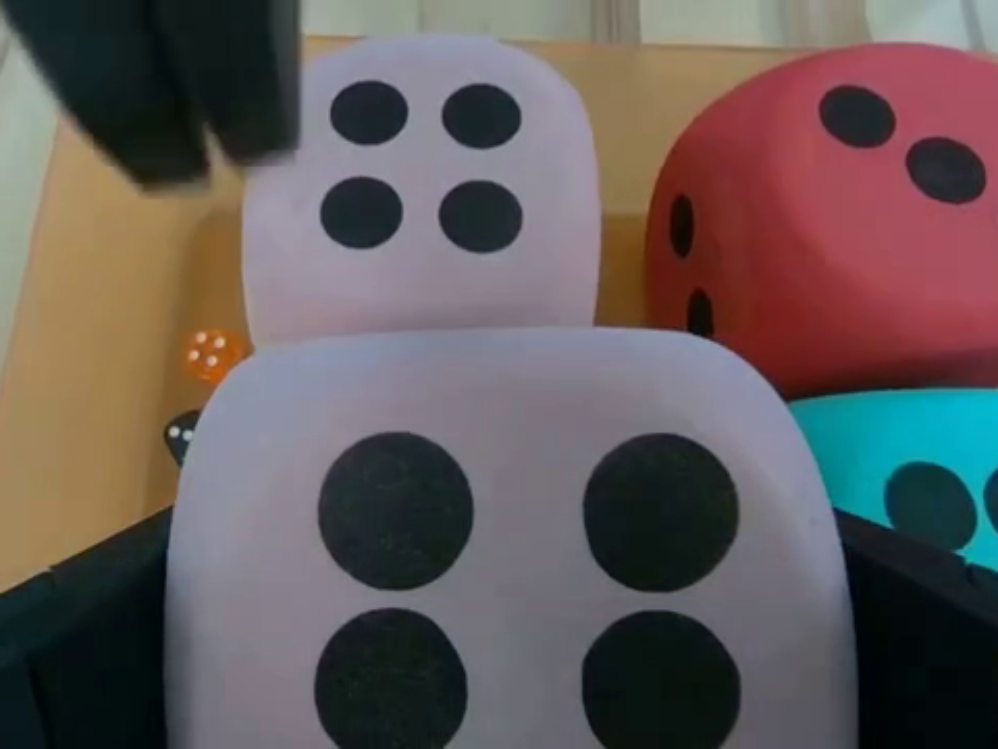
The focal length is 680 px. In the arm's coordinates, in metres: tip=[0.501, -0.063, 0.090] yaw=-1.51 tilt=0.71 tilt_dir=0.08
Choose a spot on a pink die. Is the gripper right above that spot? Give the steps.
Pink die: pixel (500, 562)
Going straight down, the gripper lands at: (493, 498)
Offset right in the picture ≈ -0.002 m
Offset up in the picture ≈ -0.013 m
Picture right, in the arm's axes = (cos(yaw), sin(yaw)) = (cos(-1.51), sin(-1.51)) = (0.061, -0.998)
Picture up, in the arm's axes = (-sin(yaw), cos(yaw)) = (0.998, 0.061)
Move = offset right * picture right + offset up * picture up = -0.002 * (0.061, -0.998) + (-0.013) * (0.998, 0.061) = (-0.013, 0.001) m
New position = tip + move = (0.501, -0.063) + (-0.013, 0.001) = (0.488, -0.062) m
Length of the move = sqrt((-0.013)^2 + 0.001^2) = 0.013 m
Lined up (within 0.02 m)? 0.013 < 0.02, so yes
